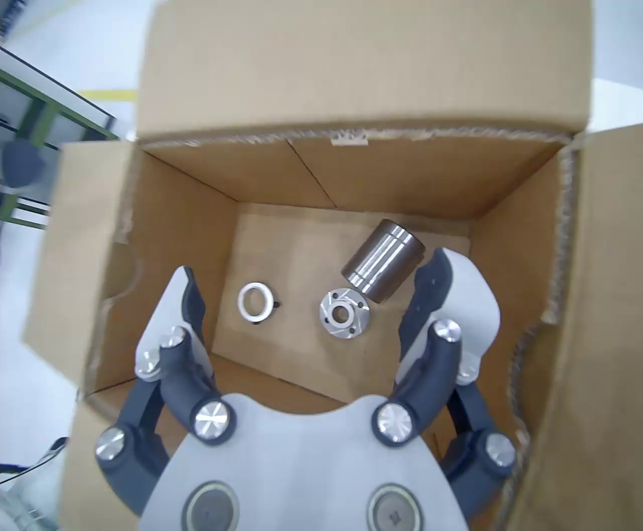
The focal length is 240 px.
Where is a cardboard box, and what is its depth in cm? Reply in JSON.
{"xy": [467, 104], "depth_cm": 10.8}
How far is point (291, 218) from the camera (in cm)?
31.4
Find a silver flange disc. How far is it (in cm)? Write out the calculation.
Position in the image: (344, 310)
Endpoints: (344, 288), (344, 338)
Size in the image = 338 − 288 = 50 px
Real size ≈ 5.5 cm
Distance from the camera = focal length × real size ÷ size in the image = 240 × 5.5 ÷ 50 = 26.4 cm
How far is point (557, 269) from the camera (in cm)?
9.9
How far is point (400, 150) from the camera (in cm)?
14.2
